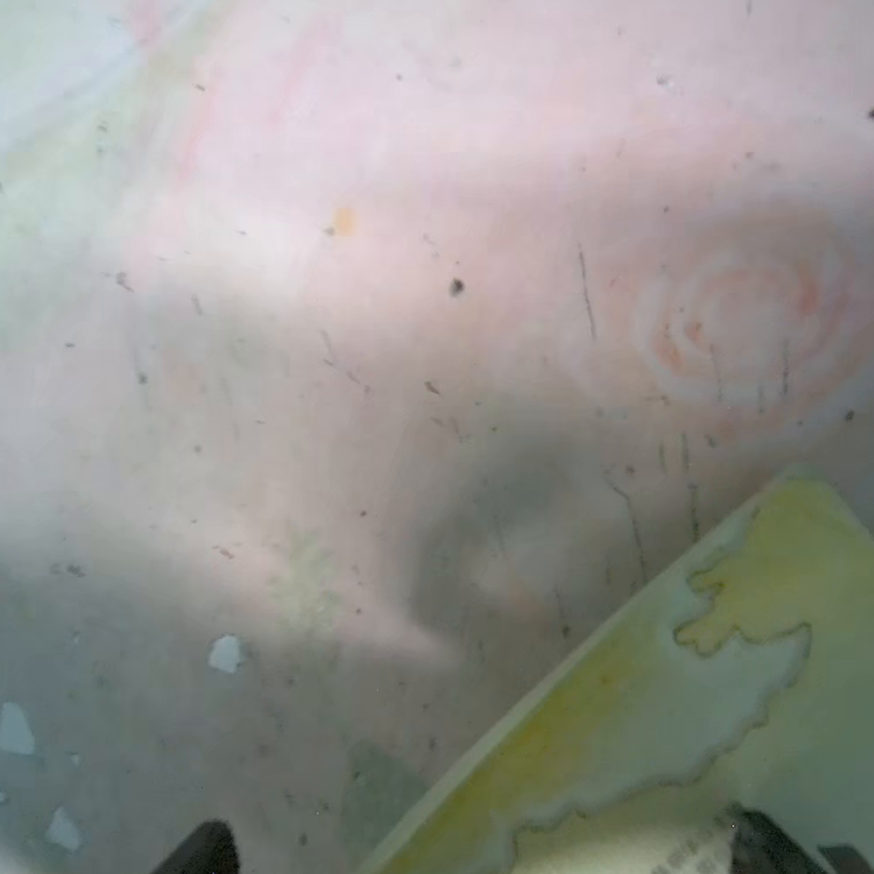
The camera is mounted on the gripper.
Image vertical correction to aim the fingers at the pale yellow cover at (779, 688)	up
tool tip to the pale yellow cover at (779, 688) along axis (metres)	0.014
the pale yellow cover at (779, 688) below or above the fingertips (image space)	above
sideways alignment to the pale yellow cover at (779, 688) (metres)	right by 0.052
